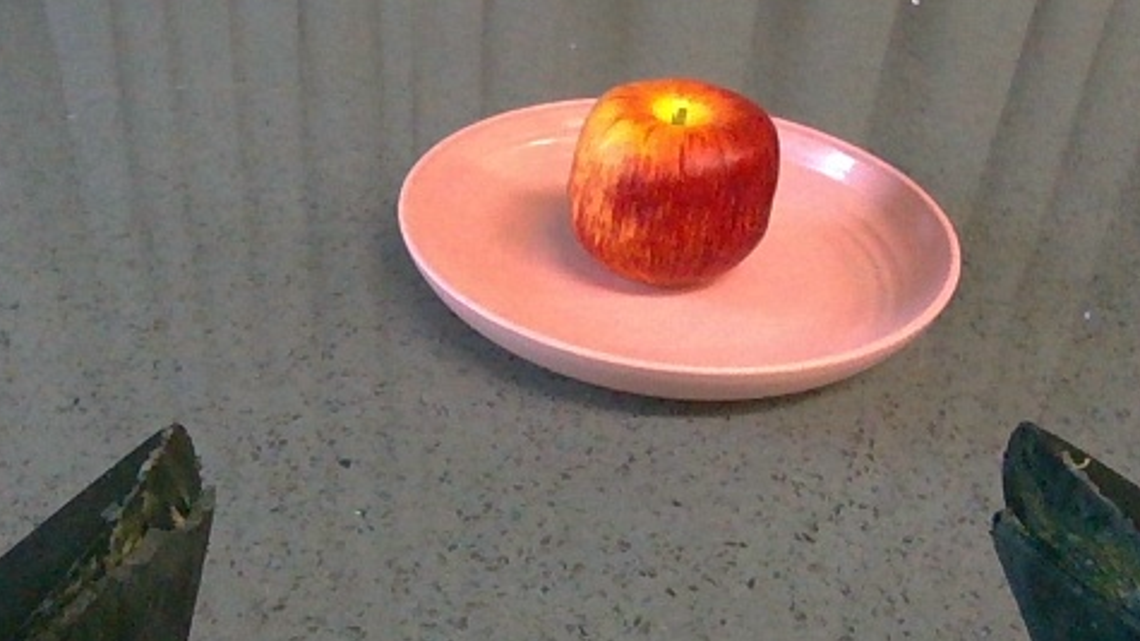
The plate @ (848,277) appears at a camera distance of 34.2cm.
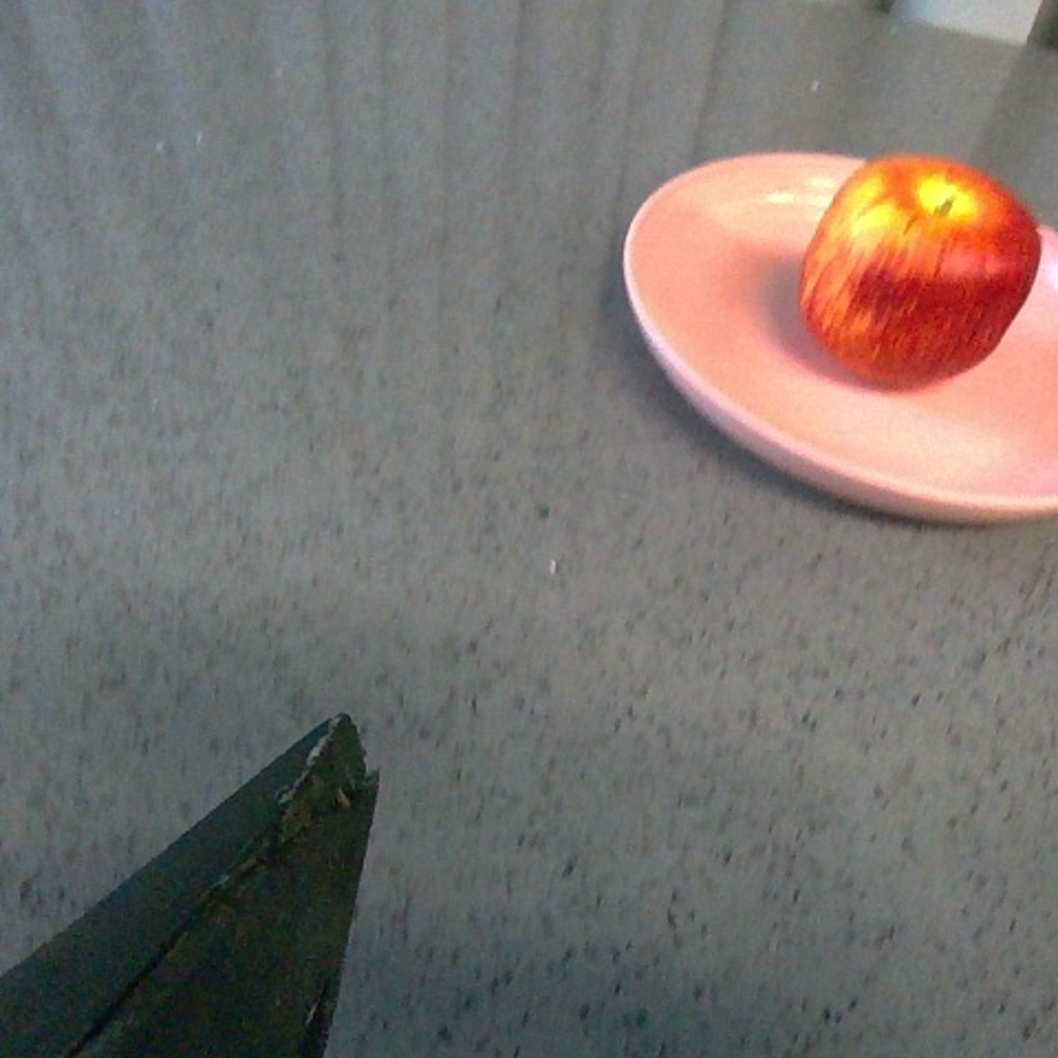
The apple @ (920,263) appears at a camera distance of 25.6cm.
